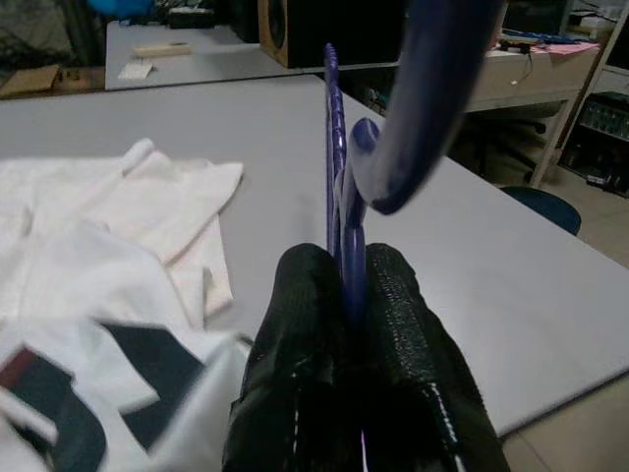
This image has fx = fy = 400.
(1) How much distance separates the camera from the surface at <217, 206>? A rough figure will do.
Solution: 0.35 m.
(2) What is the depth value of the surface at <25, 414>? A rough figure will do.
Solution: 0.18 m.
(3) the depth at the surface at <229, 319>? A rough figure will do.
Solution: 0.26 m.
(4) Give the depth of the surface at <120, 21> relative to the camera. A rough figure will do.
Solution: 1.16 m.
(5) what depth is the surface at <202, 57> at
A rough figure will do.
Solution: 0.85 m.
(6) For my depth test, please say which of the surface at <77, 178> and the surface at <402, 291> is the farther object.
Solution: The surface at <77, 178>.
